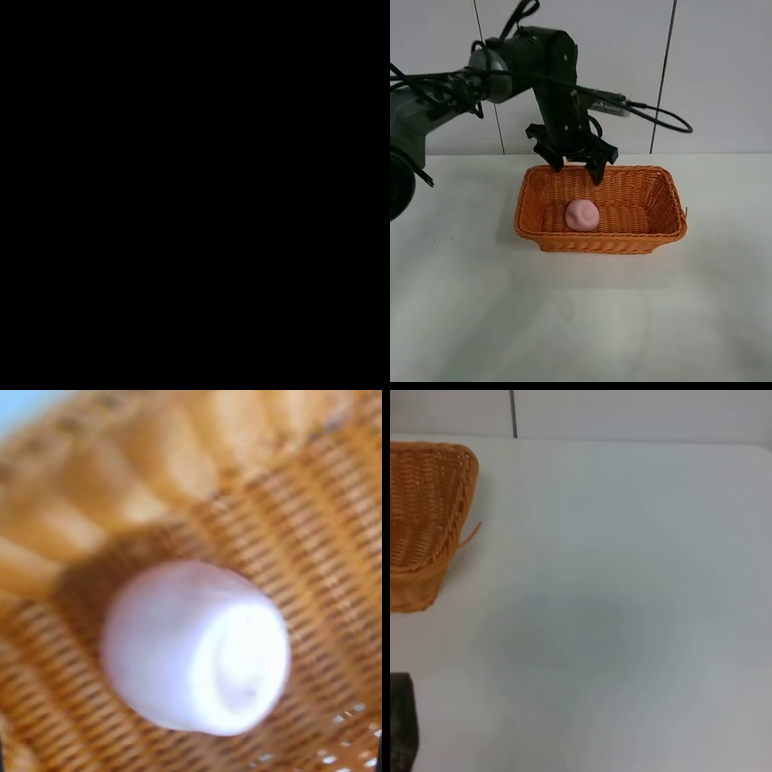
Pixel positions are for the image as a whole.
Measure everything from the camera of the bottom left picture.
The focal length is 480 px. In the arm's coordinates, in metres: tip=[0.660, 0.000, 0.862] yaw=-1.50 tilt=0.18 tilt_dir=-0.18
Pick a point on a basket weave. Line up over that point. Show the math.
Basket weave: pixel (363, 565)
Going straight down, the gripper lands at: (164, 622)
Gap right in the picture ≈ 0.092 m
Gap up in the picture ≈ 0.029 m
Picture right, in the arm's axes = (cos(yaw), sin(yaw)) = (cos(-1.50), sin(-1.50)) = (0.071, -0.997)
Picture up, in the arm's axes = (-sin(yaw), cos(yaw)) = (0.997, 0.071)
Move = gap right * picture right + gap up * picture up = 0.092 * (0.071, -0.997) + 0.029 * (0.997, 0.071) = (0.035, -0.090) m
Target = tip + move = (0.660, 0.000) + (0.035, -0.090) = (0.695, -0.090) m
Distance to move = sqrt(0.035^2 + (-0.090)^2) = 0.097 m
Lined up before the move (within 0.02 m)? 0.097 >= 0.02, so no
